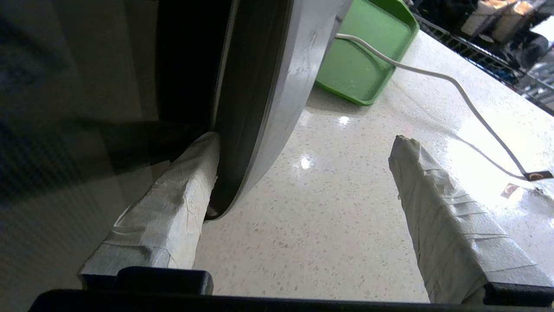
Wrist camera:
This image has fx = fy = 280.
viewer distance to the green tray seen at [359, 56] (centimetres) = 46.1
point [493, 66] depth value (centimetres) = 89.3
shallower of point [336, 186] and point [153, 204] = point [153, 204]
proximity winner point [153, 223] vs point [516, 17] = point [153, 223]
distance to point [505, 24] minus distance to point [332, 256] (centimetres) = 61.7
